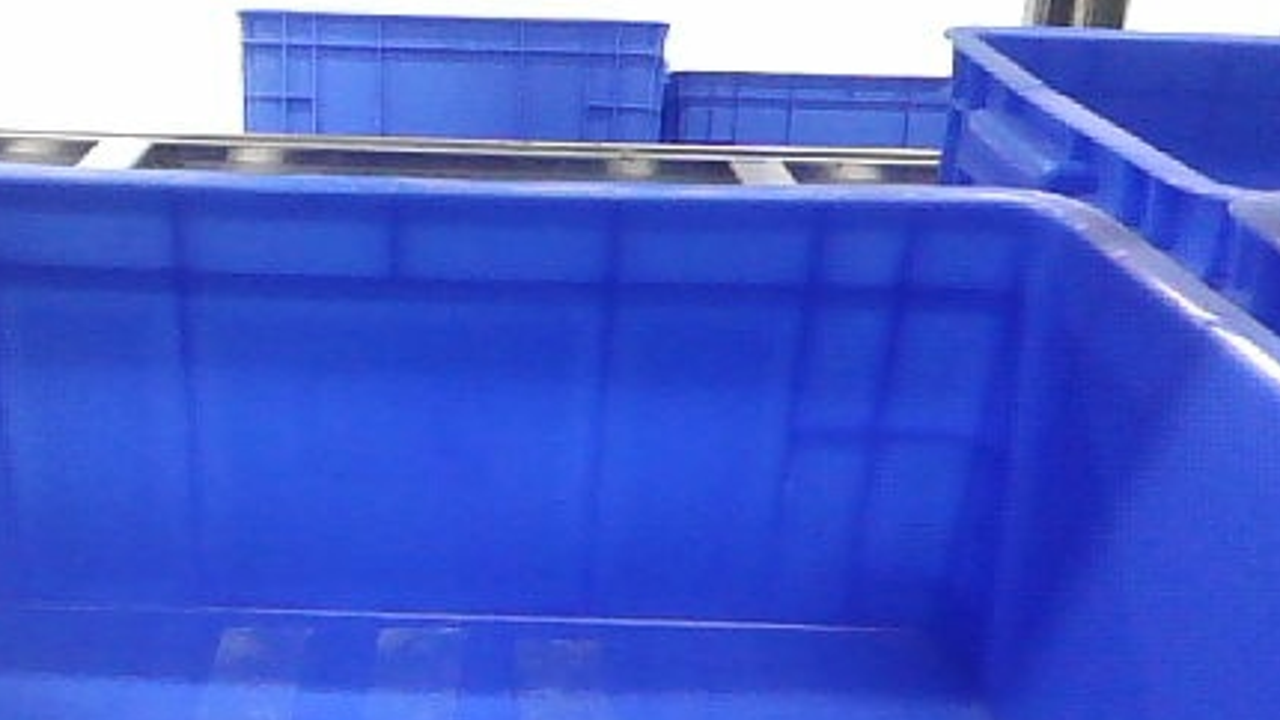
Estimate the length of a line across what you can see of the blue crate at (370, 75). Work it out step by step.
Physical size ≈ 37.9 cm
Opposite edges: (246, 71), (663, 83)
Apparent size = √((663 − 246)² + (83 − 71)²) = 417 px
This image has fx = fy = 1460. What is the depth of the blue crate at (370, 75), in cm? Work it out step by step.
Distance = focal length × physical size ÷ apparent size = 1460 × 37.9 ÷ 417 = 132.7 cm
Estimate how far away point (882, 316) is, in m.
0.47
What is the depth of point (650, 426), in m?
0.49
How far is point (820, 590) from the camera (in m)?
0.52
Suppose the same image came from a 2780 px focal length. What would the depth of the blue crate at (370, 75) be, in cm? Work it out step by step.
Distance = focal length × physical size ÷ apparent size = 2780 × 37.9 ÷ 417 = 252.7 cm
